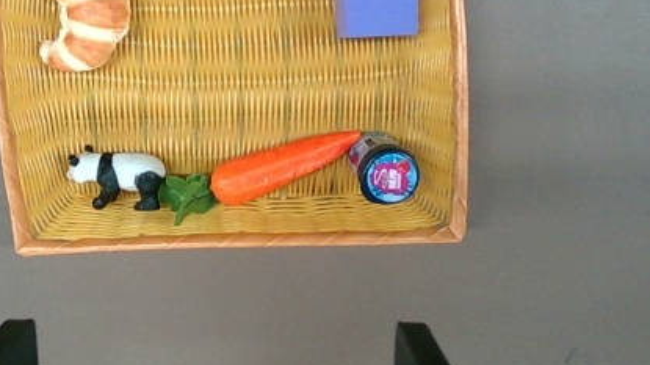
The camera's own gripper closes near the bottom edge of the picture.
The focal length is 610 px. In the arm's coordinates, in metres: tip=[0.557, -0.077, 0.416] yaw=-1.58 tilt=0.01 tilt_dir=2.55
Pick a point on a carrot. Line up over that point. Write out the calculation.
Carrot: at (251, 176)
Going straight down, the gripper lands at: (246, 152)
Offset right in the picture ≈ 0.004 m
Offset up in the picture ≈ -0.019 m
Picture right, in the arm's axes = (cos(yaw), sin(yaw)) = (cos(-1.58), sin(-1.58)) = (-0.009, -1.000)
Picture up, in the arm's axes = (-sin(yaw), cos(yaw)) = (1.000, -0.009)
Move = offset right * picture right + offset up * picture up = 0.004 * (-0.009, -1.000) + (-0.019) * (1.000, -0.009) = (-0.019, -0.004) m
Goal = tip + move = (0.557, -0.077) + (-0.019, -0.004) = (0.538, -0.081) m
Length of the move = sqrt((-0.019)^2 + (-0.004)^2) = 0.019 m
Already lined up (within 0.02 m)? 0.019 < 0.02, so yes
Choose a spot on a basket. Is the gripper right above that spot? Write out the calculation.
Basket: at (234, 66)
Going straight down, the gripper lands at: (246, 152)
Offset right in the picture ≈ -0.010 m
Offset up in the picture ≈ 0.081 m
Picture right, in the arm's axes = (cos(yaw), sin(yaw)) = (cos(-1.58), sin(-1.58)) = (-0.009, -1.000)
Picture up, in the arm's axes = (-sin(yaw), cos(yaw)) = (1.000, -0.009)
Move = offset right * picture right + offset up * picture up = -0.010 * (-0.009, -1.000) + 0.081 * (1.000, -0.009) = (0.081, 0.009) m
Goal = tip + move = (0.557, -0.077) + (0.081, 0.009) = (0.638, -0.068) m
Length of the move = sqrt(0.081^2 + 0.009^2) = 0.081 m
Lined up (within 0.02 m)? 0.081 >= 0.02, so no
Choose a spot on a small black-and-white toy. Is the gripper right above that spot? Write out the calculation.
Small black-and-white toy: at (140, 173)
Going straight down, the gripper lands at: (246, 152)
Offset right in the picture ≈ -0.097 m
Offset up in the picture ≈ -0.014 m
Picture right, in the arm's axes = (cos(yaw), sin(yaw)) = (cos(-1.58), sin(-1.58)) = (-0.009, -1.000)
Picture up, in the arm's axes = (-sin(yaw), cos(yaw)) = (1.000, -0.009)
Move = offset right * picture right + offset up * picture up = -0.097 * (-0.009, -1.000) + (-0.014) * (1.000, -0.009) = (-0.013, 0.097) m
Goal = tip + move = (0.557, -0.077) + (-0.013, 0.097) = (0.544, 0.020) m
Length of the move = sqrt((-0.013)^2 + 0.097^2) = 0.098 m
Lined up (within 0.02 m)? 0.098 >= 0.02, so no
